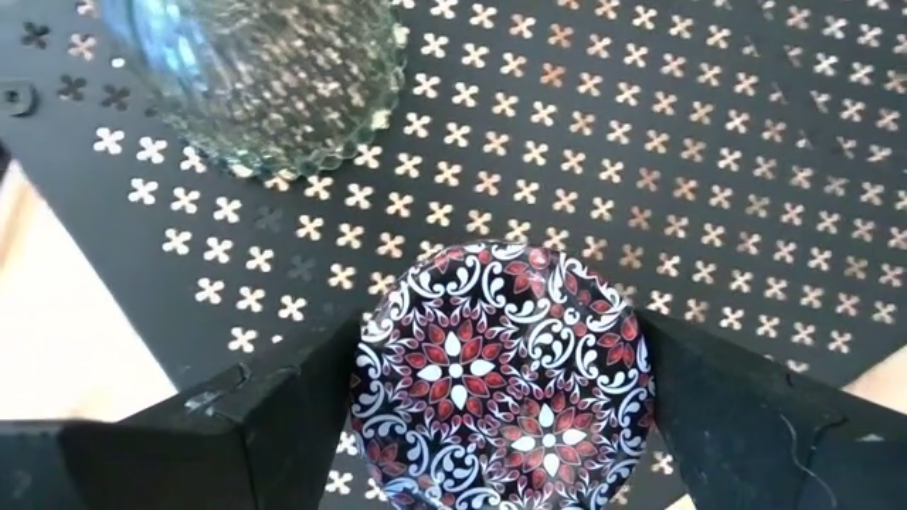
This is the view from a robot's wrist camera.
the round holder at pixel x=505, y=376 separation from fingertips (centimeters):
2.0
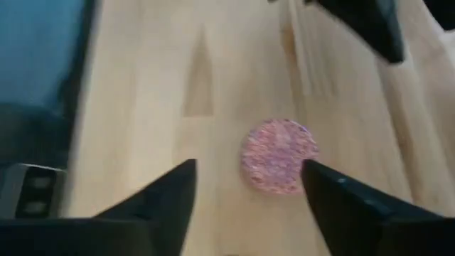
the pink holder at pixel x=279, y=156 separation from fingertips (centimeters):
11.3
